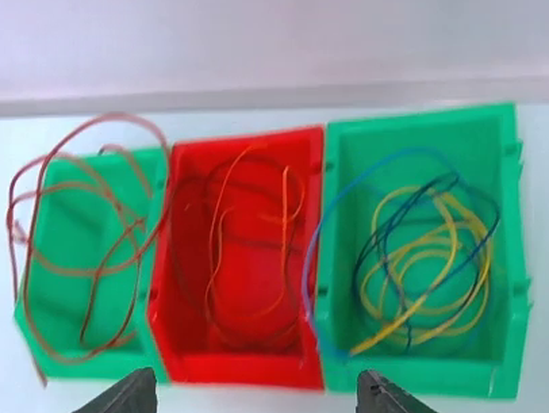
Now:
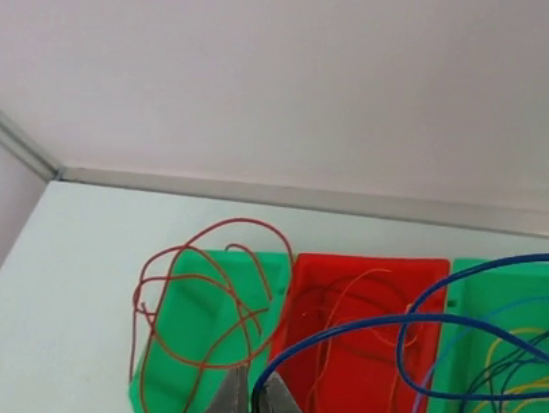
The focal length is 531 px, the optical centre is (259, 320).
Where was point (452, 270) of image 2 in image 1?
[326, 135]
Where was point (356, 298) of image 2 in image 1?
[239, 185]
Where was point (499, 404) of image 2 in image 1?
[389, 266]
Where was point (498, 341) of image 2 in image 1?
[380, 206]
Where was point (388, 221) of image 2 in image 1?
[264, 110]
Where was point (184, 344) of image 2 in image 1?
[70, 263]
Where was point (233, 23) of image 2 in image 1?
out of view
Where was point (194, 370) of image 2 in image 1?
[85, 290]
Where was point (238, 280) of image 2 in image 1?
[115, 185]
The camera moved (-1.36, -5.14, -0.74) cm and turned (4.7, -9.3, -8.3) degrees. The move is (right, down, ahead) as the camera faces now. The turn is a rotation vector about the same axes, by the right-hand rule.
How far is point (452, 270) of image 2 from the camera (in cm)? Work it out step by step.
Match in image 1: (326, 135)
Lens distortion: small
With the camera's turn undone = (326, 135) rotated by (-4.7, 9.3, 8.3) degrees = (437, 194)
Parallax in y = 194 - 270 = -76 px
Pixels from centre = 194 - 320 = -126 px
Depth = (focal length * move down - pixels from centre * move ahead) / parallax = (531 * (-5.14) - (-126) * (-0.74)) / (-76) = (-2729.34 - 93.24) / (-76) = -2822.58 / (-76) = 37.1 cm
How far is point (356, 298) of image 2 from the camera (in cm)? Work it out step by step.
Match in image 1: (239, 185)
Lens distortion: small
With the camera's turn undone = (239, 185) rotated by (-4.7, 9.3, 8.3) degrees = (341, 234)
Parallax in y = 234 - 298 = -64 px
Pixels from centre = 234 - 320 = -86 px
Depth = (focal length * move down - pixels from centre * move ahead) / parallax = (531 * (-5.14) - (-86) * (-0.74)) / (-64) = (-2729.34 - 63.64) / (-64) = -2792.98 / (-64) = 43.6 cm
